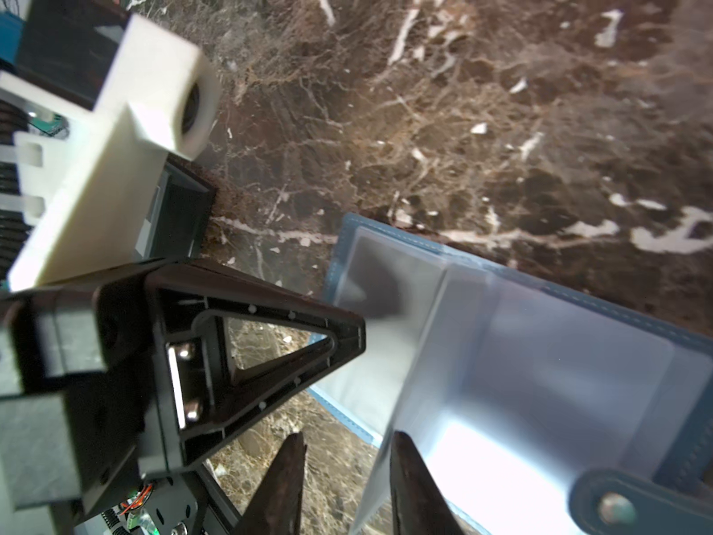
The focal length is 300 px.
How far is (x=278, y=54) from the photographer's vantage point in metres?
0.214

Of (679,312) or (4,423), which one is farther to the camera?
(679,312)

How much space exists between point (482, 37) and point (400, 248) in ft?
0.316

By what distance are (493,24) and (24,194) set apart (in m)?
0.192

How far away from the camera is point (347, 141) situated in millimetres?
179

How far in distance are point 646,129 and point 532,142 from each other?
34 millimetres

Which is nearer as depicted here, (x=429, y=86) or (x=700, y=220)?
(x=700, y=220)

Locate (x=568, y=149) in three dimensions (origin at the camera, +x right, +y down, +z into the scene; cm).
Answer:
(8.4, -4.4, 12.3)

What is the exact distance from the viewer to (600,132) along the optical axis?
0.118 meters

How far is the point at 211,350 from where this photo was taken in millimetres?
106

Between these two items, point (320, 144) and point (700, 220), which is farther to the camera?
point (320, 144)

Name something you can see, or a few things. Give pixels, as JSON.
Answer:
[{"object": "raised clear sleeve", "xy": [420, 352]}]

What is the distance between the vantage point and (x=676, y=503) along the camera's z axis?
85 mm

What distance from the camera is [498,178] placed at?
0.136 metres

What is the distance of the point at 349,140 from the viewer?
0.586 ft

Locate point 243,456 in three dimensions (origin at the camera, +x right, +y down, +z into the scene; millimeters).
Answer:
(-85, 133, 217)

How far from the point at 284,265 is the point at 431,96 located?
0.127m

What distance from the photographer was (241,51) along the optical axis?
23.6cm
